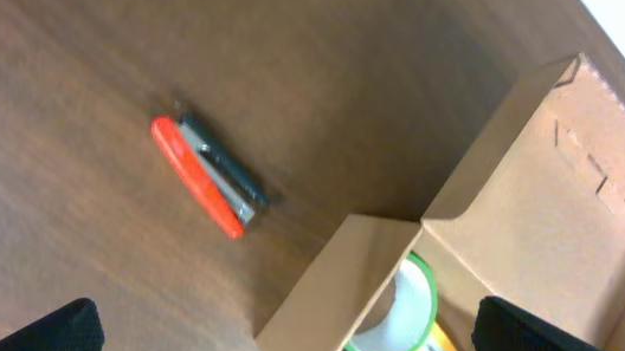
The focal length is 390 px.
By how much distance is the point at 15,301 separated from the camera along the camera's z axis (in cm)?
24.7

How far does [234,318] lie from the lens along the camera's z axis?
0.301 m

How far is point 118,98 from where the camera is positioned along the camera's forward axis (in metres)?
0.275

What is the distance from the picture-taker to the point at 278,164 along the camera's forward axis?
0.318 meters

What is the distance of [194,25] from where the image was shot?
296 mm

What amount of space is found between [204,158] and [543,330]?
243 millimetres

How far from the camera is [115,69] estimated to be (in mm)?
275

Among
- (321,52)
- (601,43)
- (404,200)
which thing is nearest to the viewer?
(321,52)

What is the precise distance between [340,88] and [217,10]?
120 millimetres

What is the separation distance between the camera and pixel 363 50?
35.1cm

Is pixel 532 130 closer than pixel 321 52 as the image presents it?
Yes

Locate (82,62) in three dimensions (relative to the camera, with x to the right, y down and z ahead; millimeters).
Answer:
(-165, -82, 267)

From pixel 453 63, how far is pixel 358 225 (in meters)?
0.197

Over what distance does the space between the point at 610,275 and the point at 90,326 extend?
1.188 feet

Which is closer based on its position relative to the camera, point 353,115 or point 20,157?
point 20,157

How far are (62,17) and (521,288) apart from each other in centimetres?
37.8

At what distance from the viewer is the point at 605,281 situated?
0.306 meters

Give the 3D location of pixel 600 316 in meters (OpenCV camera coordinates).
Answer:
(0.222, 0.109, 0.303)

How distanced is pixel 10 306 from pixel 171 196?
0.420ft

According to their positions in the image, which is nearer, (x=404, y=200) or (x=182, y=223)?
(x=182, y=223)

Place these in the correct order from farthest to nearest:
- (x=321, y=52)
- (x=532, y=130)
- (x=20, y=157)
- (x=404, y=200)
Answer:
(x=404, y=200), (x=321, y=52), (x=532, y=130), (x=20, y=157)

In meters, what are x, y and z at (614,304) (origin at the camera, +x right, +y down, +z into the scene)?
(0.237, 0.101, 0.309)

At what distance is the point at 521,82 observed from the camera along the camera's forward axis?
0.280 meters
